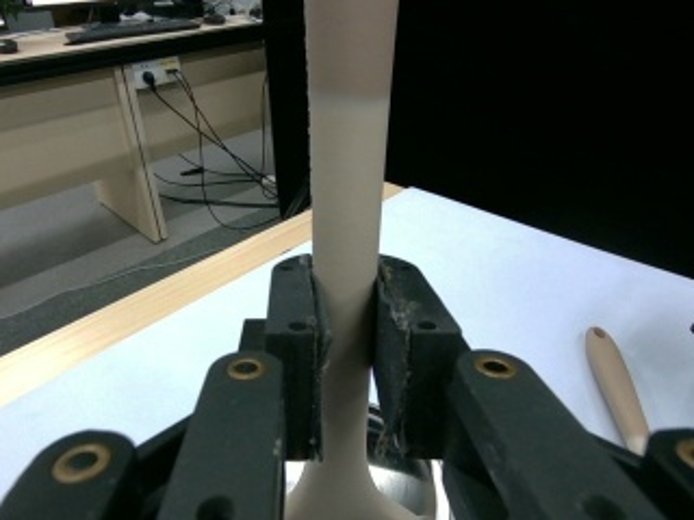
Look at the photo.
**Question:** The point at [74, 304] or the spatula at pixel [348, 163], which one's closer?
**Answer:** The spatula at pixel [348, 163].

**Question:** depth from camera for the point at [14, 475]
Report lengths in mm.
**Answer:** 310 millimeters.

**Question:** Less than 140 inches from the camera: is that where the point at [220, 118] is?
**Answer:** Yep.

